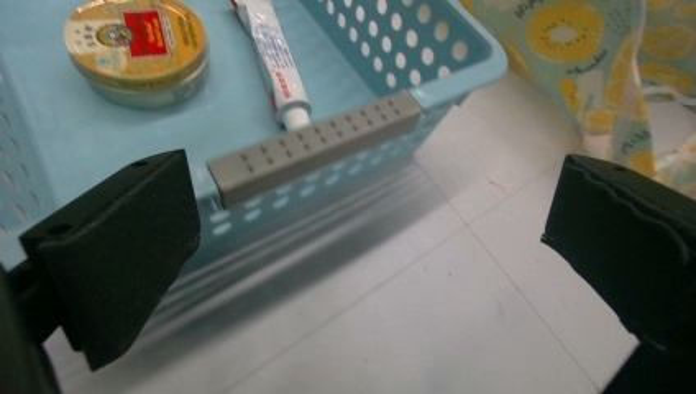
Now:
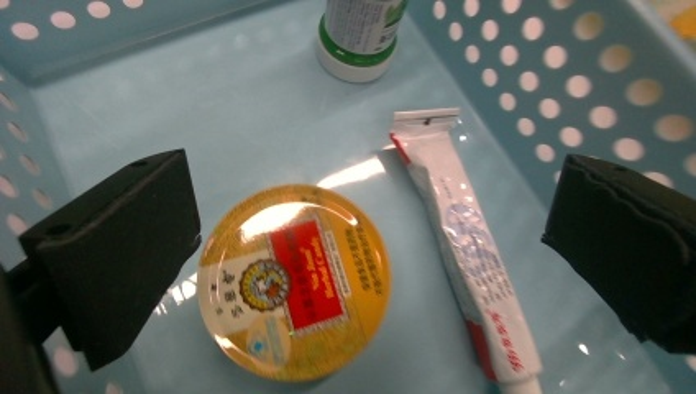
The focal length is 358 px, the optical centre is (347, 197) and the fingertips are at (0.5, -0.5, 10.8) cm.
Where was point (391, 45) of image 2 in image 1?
out of view
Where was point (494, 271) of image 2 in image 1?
[284, 56]
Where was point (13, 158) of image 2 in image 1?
out of view
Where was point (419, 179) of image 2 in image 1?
[242, 15]
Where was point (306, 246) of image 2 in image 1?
[148, 21]
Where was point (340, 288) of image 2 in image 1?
[168, 42]
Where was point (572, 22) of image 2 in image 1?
out of view
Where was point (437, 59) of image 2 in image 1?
out of view
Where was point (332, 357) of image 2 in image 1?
[154, 71]
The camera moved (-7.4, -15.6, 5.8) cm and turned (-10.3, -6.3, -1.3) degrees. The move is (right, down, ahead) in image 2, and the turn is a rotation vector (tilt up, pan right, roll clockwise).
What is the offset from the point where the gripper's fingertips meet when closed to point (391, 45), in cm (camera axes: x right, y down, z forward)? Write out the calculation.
Match in image 1: out of view, so can't triangulate
Depth by eye ≈ 17.2 cm
Right of the camera = (x - centre x) × depth / focal length = (391 - 347) × 17.2 / 358 = 2.1 cm
Down from the camera = (y - centre y) × depth / focal length = (45 - 197) × 17.2 / 358 = -7.3 cm
Offset = (right, down, depth) - fingertips = (2.1, -7.3, 17.2) - (0.5, -0.5, 10.8) = (1.6, -6.8, 6.4) cm
Between the fingers? no
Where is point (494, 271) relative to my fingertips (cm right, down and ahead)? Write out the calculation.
Match in image 1: (284, 56)
Lens distortion: small
Without the rotation = (284, 56) rotated by (10.3, 6.3, 1.3) degrees = (324, -23)
Shift in y = -23 - 271 = -294 px
Pixels from centre = -23 - 197 = -220 px
Depth = (focal length × move down - pixels from centre × move ahead) / shift = (358 × (-15.6) - (-220) × 5.8) / (-294) = (-5584.8 - (-1276)) / (-294) = -4308.8 / (-294) = 14.7 cm
Right of the camera = (x - centre x) × depth / focal length = (494 - 347) × 14.7 / 358 = 6.0 cm
Down from the camera = (y - centre y) × depth / focal length = (271 - 197) × 14.7 / 358 = 3.0 cm
Offset = (right, down, depth) - fingertips = (6.0, 3.0, 14.7) - (0.5, -0.5, 10.8) = (5.5, 3.5, 3.9) cm
Between the fingers? no
